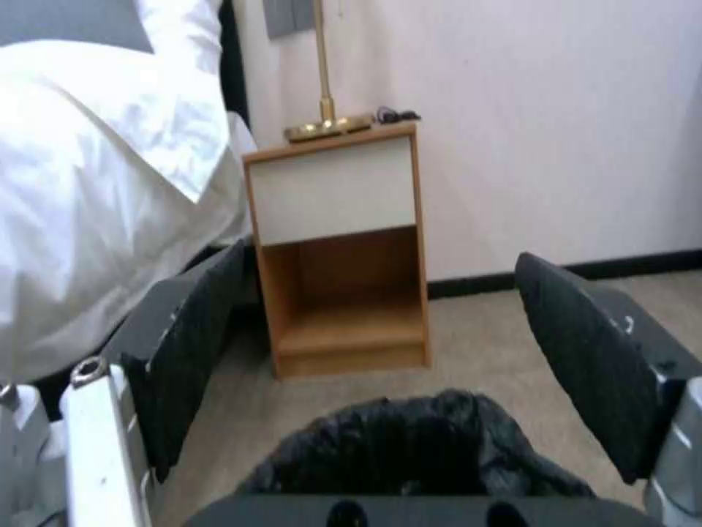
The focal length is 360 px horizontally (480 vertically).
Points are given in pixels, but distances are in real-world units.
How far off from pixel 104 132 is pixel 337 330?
623 mm

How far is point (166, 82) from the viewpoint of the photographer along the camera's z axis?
52.1 centimetres

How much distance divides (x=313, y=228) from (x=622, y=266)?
96.1 centimetres

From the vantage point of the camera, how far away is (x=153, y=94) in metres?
0.510

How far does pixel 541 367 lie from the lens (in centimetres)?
81.9

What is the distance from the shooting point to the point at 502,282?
1.138 metres

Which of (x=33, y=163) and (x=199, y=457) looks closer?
(x=33, y=163)

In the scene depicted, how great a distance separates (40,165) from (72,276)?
0.092 m

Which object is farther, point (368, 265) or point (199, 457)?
point (368, 265)

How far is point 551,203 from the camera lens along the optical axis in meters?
1.081

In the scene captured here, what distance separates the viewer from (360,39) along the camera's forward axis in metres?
1.051

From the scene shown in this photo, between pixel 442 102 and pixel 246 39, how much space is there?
60.4cm

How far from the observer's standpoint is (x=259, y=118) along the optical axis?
3.673 feet

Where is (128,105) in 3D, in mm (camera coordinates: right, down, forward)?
(-304, -162, 488)

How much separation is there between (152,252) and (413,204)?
518mm

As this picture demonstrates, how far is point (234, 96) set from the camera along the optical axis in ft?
3.489

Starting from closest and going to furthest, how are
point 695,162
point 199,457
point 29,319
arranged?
1. point 29,319
2. point 199,457
3. point 695,162

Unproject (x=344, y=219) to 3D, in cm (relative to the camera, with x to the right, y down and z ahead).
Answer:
(-1.1, -7.2, 81.3)

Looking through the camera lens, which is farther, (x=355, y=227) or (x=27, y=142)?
(x=355, y=227)

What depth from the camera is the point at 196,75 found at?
0.553 metres

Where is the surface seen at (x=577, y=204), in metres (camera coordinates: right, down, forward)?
(0.689, -0.131, 1.072)

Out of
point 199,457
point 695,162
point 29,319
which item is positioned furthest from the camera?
point 695,162

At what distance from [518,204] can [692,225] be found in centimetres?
50.0
